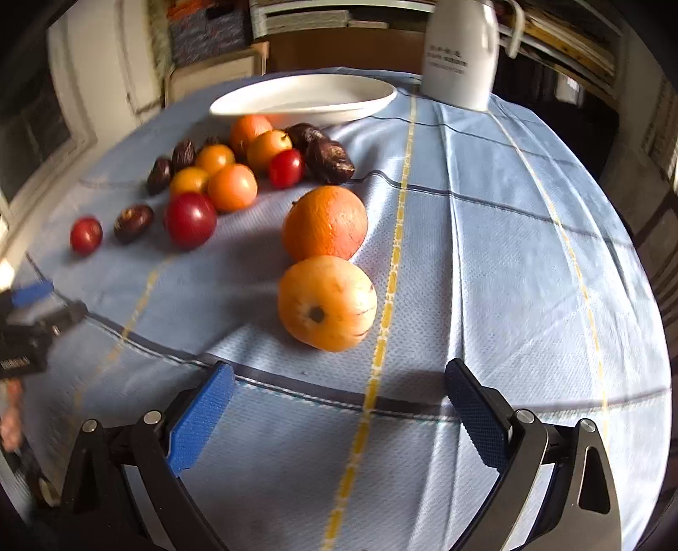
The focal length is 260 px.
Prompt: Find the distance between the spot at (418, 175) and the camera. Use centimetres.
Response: That's 19.8 cm.

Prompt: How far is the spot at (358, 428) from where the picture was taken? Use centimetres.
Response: Close to 9.7 cm.

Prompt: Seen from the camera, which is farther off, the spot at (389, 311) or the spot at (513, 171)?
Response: That would be the spot at (513, 171).

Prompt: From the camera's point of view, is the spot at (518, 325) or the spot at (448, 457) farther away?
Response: That's the spot at (518, 325).

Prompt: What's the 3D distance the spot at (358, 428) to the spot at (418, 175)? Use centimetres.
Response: It comes to 19.1 cm.

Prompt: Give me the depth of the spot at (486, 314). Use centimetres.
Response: Around 12.6 cm.

